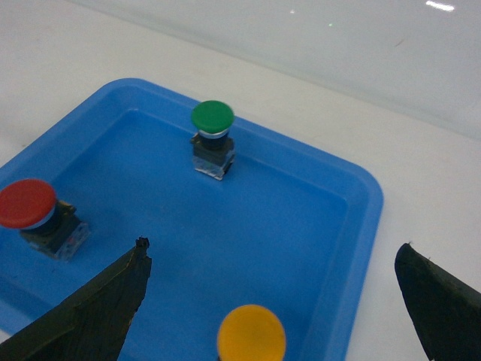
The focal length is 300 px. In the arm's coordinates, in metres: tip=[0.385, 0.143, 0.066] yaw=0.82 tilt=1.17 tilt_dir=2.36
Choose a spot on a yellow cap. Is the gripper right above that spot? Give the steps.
Yellow cap: at (252, 334)
Spot straight below the gripper: (252, 319)
Gap right in the picture ≈ 0.000 m
Gap up in the picture ≈ -0.007 m
Picture right, in the arm's axes = (cos(yaw), sin(yaw)) = (cos(0.82), sin(0.82)) = (0.682, 0.731)
Picture up, in the arm's axes = (-sin(yaw), cos(yaw)) = (-0.731, 0.682)
Move = gap right × picture right + gap up × picture up = 0.000 × (0.682, 0.731) + (-0.007) × (-0.731, 0.682) = (0.005, -0.005) m
Target = tip + move = (0.385, 0.143) + (0.005, -0.005) = (0.390, 0.138) m
Length of the move = √(0.005² + (-0.005)²) = 0.007 m
Lined up (within 0.02 m)? 0.007 < 0.02, so yes
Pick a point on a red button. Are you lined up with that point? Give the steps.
Red button: at (26, 204)
Spot straight below the gripper: (252, 319)
Gap right in the picture ≈ -0.155 m
Gap up in the picture ≈ 0.068 m
Picture right, in the arm's axes = (cos(yaw), sin(yaw)) = (cos(0.82), sin(0.82)) = (0.682, 0.731)
Picture up, in the arm's axes = (-sin(yaw), cos(yaw)) = (-0.731, 0.682)
Move = gap right × picture right + gap up × picture up = -0.155 × (0.682, 0.731) + 0.068 × (-0.731, 0.682) = (-0.155, -0.067) m
Target = tip + move = (0.385, 0.143) + (-0.155, -0.067) = (0.230, 0.076) m
Length of the move = √((-0.155)² + (-0.067)²) = 0.169 m
Lined up (within 0.02 m)? 0.169 ≥ 0.02, so no
